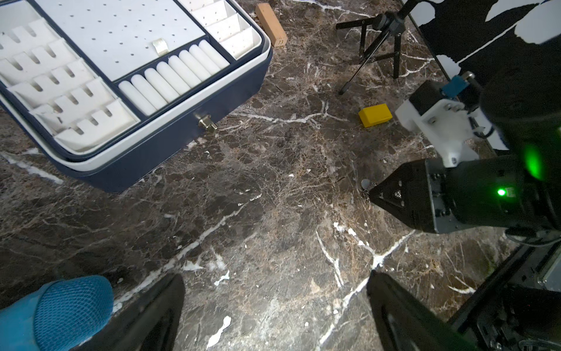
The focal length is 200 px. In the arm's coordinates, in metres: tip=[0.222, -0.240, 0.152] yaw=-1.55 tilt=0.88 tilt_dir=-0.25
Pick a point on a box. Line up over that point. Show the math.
Box: at (181, 133)
Spot straight below the gripper: (236, 264)
Gap right in the picture ~ -0.072 m
Gap up in the picture ~ 0.125 m
Picture right, in the arm's axes = (cos(yaw), sin(yaw)) = (cos(-1.55), sin(-1.55)) = (0.021, -1.000)
Picture up, in the arm's axes = (-sin(yaw), cos(yaw)) = (1.000, 0.021)
Move = gap right * picture right + gap up * picture up = -0.072 * (0.021, -1.000) + 0.125 * (1.000, 0.021) = (0.123, 0.075) m
Goal = tip + move = (0.222, -0.240) + (0.123, 0.075) = (0.345, -0.165) m
Length of the move = sqrt(0.123**2 + 0.075**2) = 0.144 m
Lined up before moving (within 0.02 m)? 0.144 >= 0.02, so no
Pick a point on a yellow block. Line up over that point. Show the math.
Yellow block: at (376, 114)
Spot straight below the gripper: (236, 264)
Gap right in the picture ~ 0.226 m
Gap up in the picture ~ 0.224 m
Picture right, in the arm's axes = (cos(yaw), sin(yaw)) = (cos(-1.55), sin(-1.55)) = (0.021, -1.000)
Picture up, in the arm's axes = (-sin(yaw), cos(yaw)) = (1.000, 0.021)
Move = gap right * picture right + gap up * picture up = 0.226 * (0.021, -1.000) + 0.224 * (1.000, 0.021) = (0.229, -0.221) m
Goal = tip + move = (0.222, -0.240) + (0.229, -0.221) = (0.451, -0.461) m
Length of the move = sqrt(0.229**2 + (-0.221)**2) = 0.318 m
Lined up before moving (within 0.02 m)? 0.318 >= 0.02, so no
